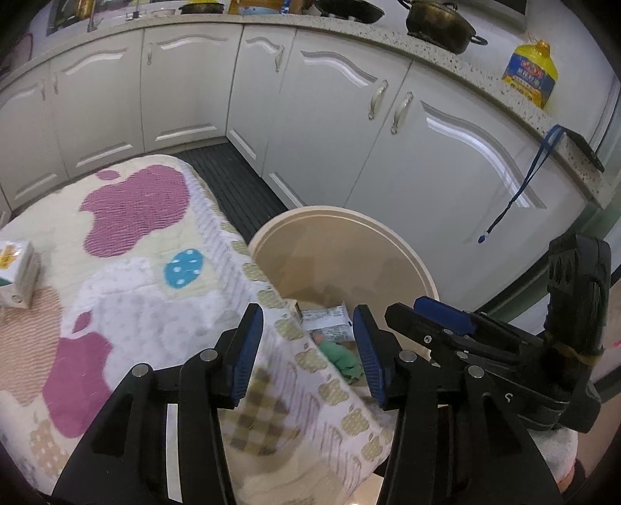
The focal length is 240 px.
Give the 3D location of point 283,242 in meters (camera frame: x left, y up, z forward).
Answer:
(0.034, 0.017, 0.339)

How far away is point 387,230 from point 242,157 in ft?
3.399

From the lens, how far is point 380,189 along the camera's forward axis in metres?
0.553

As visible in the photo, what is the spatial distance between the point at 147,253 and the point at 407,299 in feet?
1.157

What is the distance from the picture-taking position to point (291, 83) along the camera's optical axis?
0.645 metres

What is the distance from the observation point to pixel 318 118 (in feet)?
2.039

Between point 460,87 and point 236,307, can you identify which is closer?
point 236,307

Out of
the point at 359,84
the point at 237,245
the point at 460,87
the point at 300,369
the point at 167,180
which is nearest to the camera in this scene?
the point at 300,369

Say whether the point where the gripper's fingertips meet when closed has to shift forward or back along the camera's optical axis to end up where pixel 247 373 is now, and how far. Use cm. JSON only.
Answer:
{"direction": "back", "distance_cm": 4.6}

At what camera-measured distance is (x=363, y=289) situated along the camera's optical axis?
0.441 meters

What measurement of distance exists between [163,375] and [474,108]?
0.531 meters

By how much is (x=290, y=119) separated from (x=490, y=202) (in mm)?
658

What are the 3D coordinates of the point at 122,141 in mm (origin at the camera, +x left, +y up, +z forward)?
(898, 548, 804)

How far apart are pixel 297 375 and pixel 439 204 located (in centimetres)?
45.4

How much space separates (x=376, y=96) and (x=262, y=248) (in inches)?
17.41

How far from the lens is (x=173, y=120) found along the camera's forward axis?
3.005ft

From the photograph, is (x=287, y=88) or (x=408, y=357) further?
(x=287, y=88)

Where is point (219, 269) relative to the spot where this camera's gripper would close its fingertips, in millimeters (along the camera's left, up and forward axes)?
(65, 24, 39)

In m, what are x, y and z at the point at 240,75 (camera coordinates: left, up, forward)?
(0.317, 0.844, 0.862)

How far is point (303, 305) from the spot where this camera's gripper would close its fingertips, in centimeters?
37.8

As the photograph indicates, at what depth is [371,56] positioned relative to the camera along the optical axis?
0.406 metres

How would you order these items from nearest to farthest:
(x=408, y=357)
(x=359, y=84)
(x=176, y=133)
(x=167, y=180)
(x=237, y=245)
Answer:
1. (x=408, y=357)
2. (x=237, y=245)
3. (x=167, y=180)
4. (x=359, y=84)
5. (x=176, y=133)

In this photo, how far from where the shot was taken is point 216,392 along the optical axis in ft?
0.205

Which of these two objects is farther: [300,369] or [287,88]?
[287,88]

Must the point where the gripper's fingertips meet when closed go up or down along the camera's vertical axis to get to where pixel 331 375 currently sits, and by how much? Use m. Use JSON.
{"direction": "down", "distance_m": 0.046}

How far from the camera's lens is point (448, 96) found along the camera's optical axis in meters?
0.327

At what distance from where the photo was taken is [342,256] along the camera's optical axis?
1.354 feet
